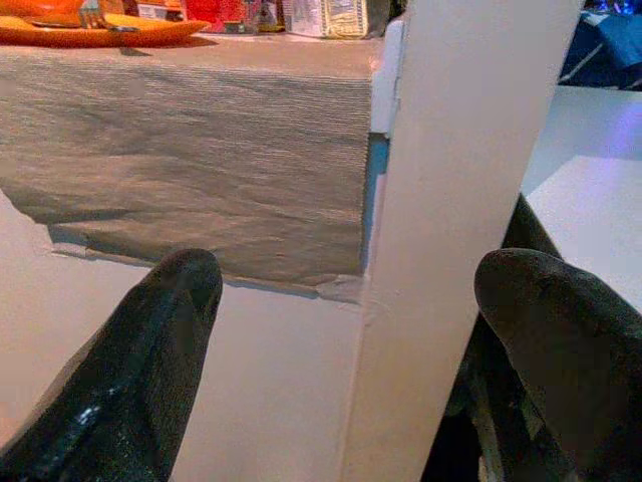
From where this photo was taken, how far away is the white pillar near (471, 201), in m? Around 0.292 m.
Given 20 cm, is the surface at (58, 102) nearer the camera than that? No
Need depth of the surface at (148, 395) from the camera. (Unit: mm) Roughly 62 mm.
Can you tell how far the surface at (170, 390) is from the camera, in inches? 2.8 in, roughly.
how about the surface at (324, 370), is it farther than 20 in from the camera No
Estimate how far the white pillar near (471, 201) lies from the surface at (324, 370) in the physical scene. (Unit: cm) Somewhere around 24.4 cm.
